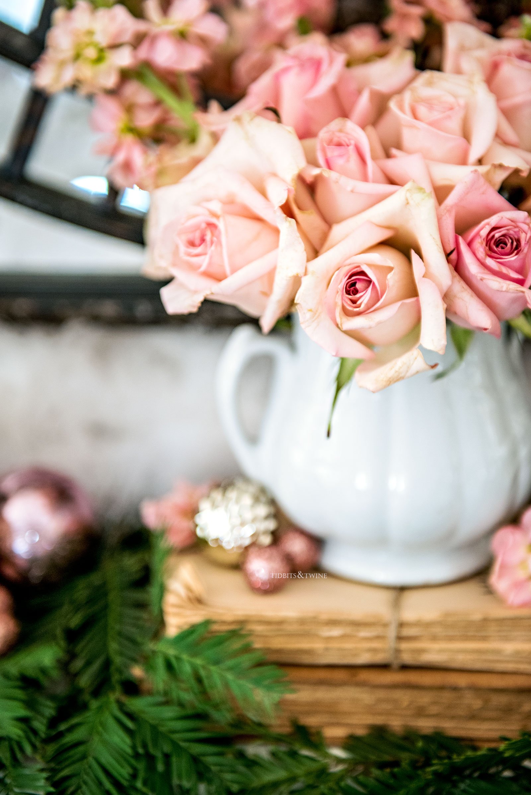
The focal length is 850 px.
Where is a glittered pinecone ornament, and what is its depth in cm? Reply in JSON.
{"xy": [236, 518], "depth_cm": 42.2}
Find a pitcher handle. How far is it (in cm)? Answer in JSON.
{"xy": [229, 386], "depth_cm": 41.7}
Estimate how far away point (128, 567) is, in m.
0.449
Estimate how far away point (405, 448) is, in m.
0.378
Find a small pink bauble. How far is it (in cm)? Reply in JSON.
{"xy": [265, 568], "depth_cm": 39.3}
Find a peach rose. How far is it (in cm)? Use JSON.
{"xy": [232, 226], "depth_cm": 32.1}
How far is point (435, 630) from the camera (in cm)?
37.4
